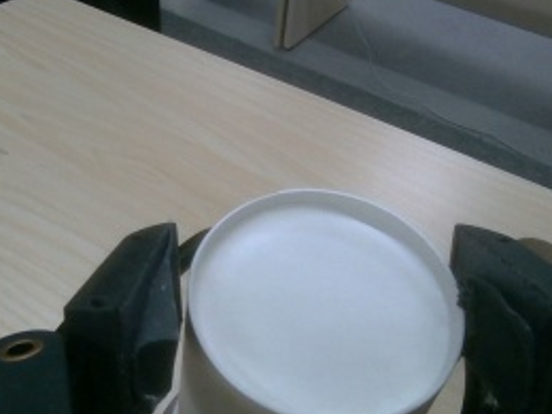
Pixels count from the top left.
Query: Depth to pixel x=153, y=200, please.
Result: 0.310 m from the camera.
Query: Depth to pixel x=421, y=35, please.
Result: 1.939 m from the camera.
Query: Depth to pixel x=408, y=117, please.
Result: 1.540 m from the camera.
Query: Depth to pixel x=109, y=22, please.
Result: 0.472 m from the camera.
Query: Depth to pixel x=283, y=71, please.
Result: 1.644 m from the camera.
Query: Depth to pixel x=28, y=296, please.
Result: 0.251 m from the camera.
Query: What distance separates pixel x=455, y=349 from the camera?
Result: About 0.080 m.
